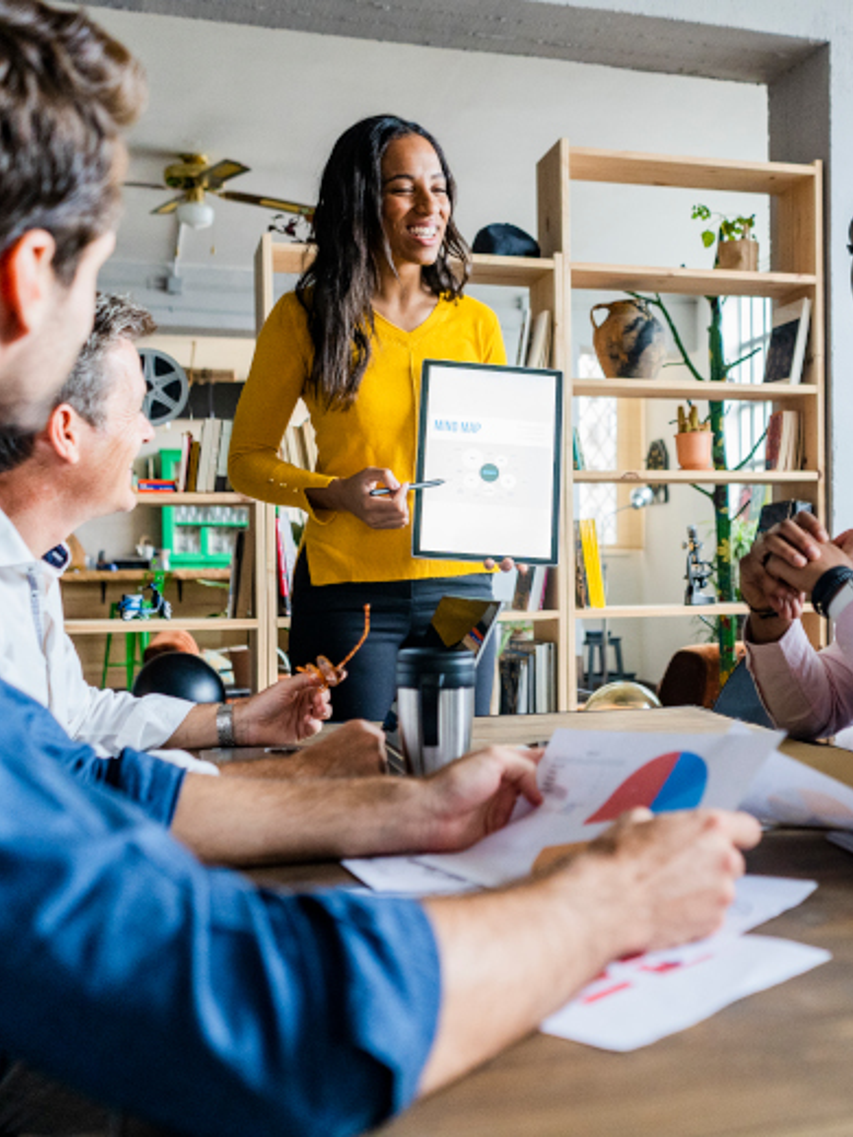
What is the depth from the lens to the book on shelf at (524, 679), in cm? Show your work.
Edge pixels: (522, 636), (522, 714)
True span across the view: about 28.8 cm
Apparent span = 714 - 636 = 78 px
Focal length: about 1200 px
Distance = focal length * true span / apparent span = 1200 * 28.8 / 78 = 443.1 cm
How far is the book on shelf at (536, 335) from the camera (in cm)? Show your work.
Edge pixels: (541, 311), (534, 368)
True span across the view: about 18.9 cm
Apparent span = sqrt((541 - 534)^2 + (368 - 311)^2) = 57 px
Distance = focal length * true span / apparent span = 1200 * 18.9 / 57 = 397.9 cm
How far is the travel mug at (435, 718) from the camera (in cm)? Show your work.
Edge pixels: (433, 647), (428, 774)
True span across the view: about 13.9 cm
Apparent span = sqrt((433 - 428)^2 + (774 - 647)^2) = 127 px
Distance = focal length * true span / apparent span = 1200 * 13.9 / 127 = 131.3 cm
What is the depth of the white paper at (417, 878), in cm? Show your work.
Edge pixels: (341, 863), (475, 886)
True span across the view: about 10.9 cm
Apparent span = sqrt((475 - 341)^2 + (886 - 863)^2) = 136 px
Distance = focal length * true span / apparent span = 1200 * 10.9 / 136 = 96.2 cm
